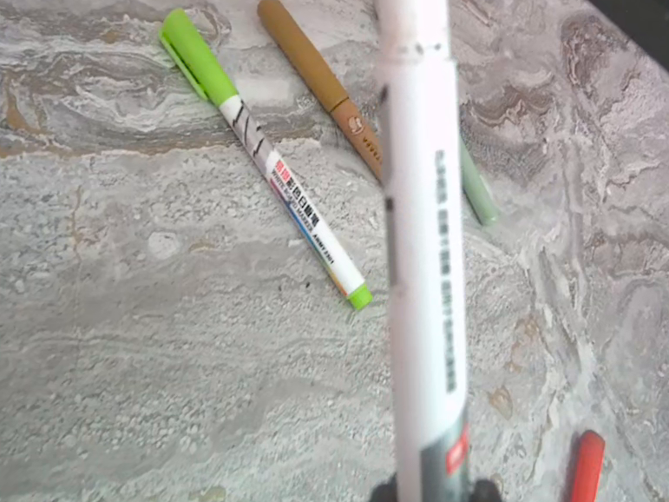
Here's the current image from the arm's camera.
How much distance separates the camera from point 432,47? 6.7 cm.
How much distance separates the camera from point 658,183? 42.2 cm.
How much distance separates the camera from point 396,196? 7.3 cm.
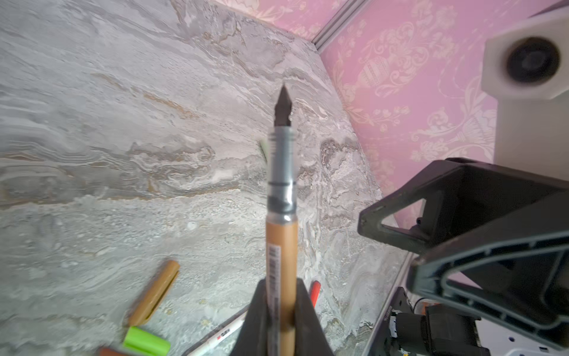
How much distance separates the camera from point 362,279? 42.7 cm.
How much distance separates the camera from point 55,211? 18.2 cm.
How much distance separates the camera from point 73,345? 16.4 cm.
